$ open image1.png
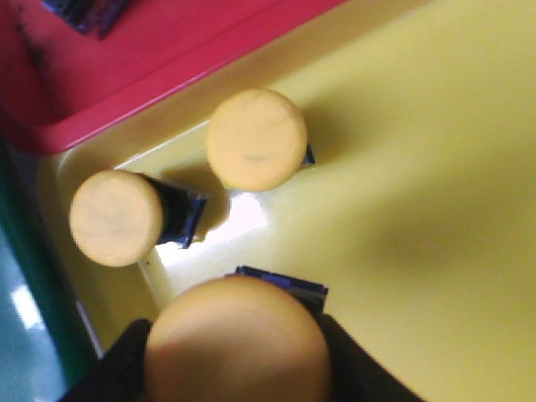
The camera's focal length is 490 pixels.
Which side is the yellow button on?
left
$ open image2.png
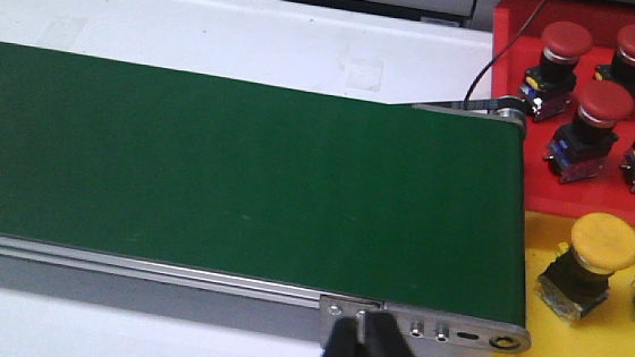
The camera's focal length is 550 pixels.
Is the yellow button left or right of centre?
right
